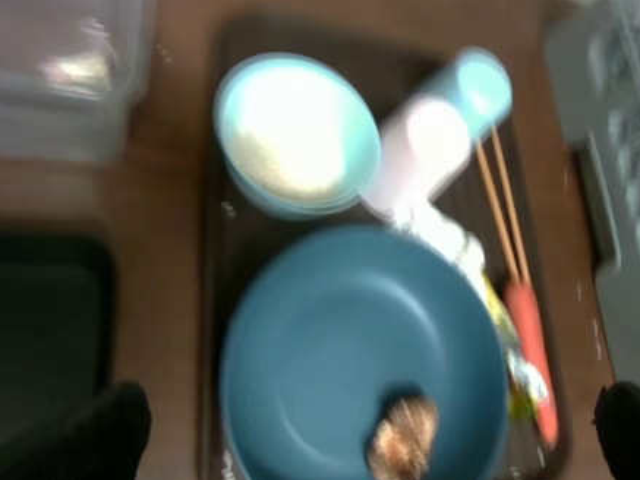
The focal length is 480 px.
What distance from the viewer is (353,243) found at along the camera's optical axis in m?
0.336

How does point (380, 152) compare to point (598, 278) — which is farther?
point (598, 278)

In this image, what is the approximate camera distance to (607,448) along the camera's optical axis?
0.288 ft

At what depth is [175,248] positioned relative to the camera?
339 mm

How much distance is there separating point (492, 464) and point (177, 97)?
13.79 inches

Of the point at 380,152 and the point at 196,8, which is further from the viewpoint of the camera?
the point at 196,8

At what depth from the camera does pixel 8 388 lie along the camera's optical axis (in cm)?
28.3

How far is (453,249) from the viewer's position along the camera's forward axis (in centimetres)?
38.7

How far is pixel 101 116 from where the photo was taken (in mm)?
279

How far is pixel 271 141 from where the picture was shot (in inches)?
14.90

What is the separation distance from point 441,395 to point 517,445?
86 mm

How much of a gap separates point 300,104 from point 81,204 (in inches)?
6.98

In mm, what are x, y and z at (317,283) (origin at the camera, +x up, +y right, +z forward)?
(-31, -1, 346)

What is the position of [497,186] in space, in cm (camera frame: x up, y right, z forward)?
(5.3, 17.5, 45.3)

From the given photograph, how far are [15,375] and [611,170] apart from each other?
20.65 inches

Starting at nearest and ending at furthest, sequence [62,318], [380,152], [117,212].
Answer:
1. [62,318]
2. [117,212]
3. [380,152]

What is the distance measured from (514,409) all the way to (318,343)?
15.3 cm

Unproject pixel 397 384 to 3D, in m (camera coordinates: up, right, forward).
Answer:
(-0.109, 0.059, 0.356)

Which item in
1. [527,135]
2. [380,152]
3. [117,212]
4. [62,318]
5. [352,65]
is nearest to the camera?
[62,318]

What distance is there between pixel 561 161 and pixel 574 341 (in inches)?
7.97

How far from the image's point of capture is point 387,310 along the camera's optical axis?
14.41 inches

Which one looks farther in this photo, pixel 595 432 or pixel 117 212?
pixel 595 432

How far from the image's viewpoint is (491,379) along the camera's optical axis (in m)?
0.342
